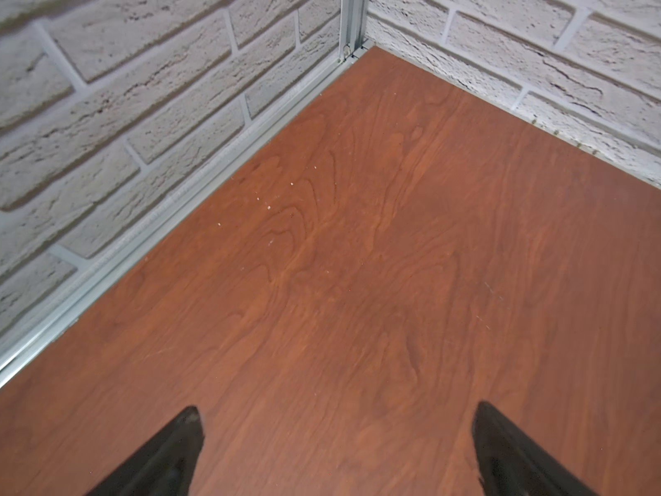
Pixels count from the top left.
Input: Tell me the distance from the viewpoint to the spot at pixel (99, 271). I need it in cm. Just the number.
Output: 31.3
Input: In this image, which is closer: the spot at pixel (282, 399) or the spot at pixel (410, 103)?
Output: spot at pixel (282, 399)
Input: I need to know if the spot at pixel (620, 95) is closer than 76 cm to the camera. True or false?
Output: true
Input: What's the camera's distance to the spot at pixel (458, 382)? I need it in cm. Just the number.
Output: 24.7
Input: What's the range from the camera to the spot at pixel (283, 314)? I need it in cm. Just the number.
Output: 27.1
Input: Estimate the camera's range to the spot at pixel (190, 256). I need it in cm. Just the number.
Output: 29.5
